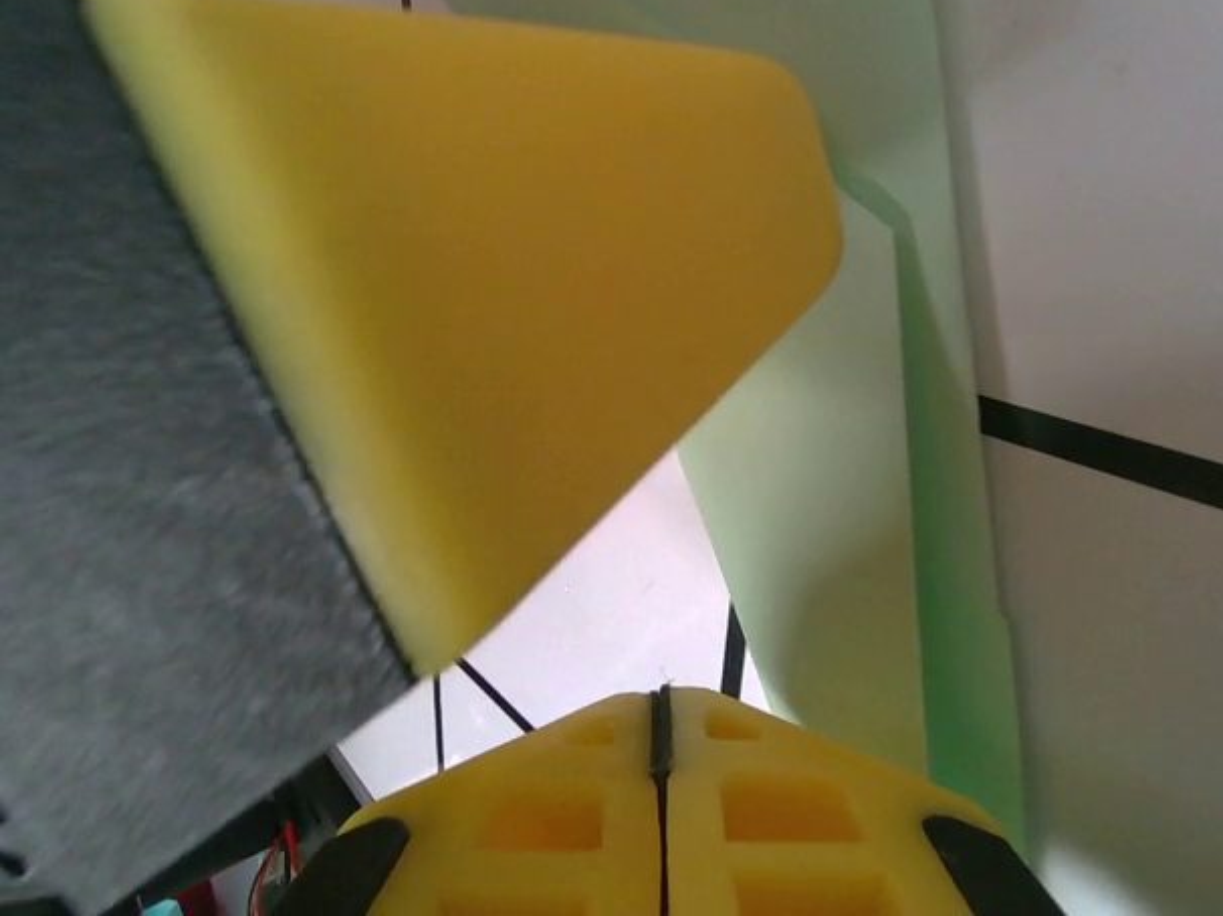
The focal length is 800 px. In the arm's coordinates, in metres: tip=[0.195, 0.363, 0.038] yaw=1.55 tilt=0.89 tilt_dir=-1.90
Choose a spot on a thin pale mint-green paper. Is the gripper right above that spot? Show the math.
Thin pale mint-green paper: pixel (840, 13)
Going straight down, the gripper lands at: (809, 658)
Error right in the picture ≈ 0.004 m
Error up in the picture ≈ 0.080 m
Picture right, in the arm's axes = (cos(yaw), sin(yaw)) = (cos(1.55), sin(1.55)) = (0.021, 1.000)
Picture up, in the arm's axes = (-sin(yaw), cos(yaw)) = (-1.000, 0.021)
Move = error right * picture right + error up * picture up = 0.004 * (0.021, 1.000) + 0.080 * (-1.000, 0.021) = (-0.080, 0.006) m
Goal = tip + move = (0.195, 0.363) + (-0.080, 0.006) = (0.115, 0.369) m
Distance to move = sqrt((-0.080)^2 + 0.006^2) = 0.080 m
Lined up (within 0.02 m)? 0.080 >= 0.02, so no
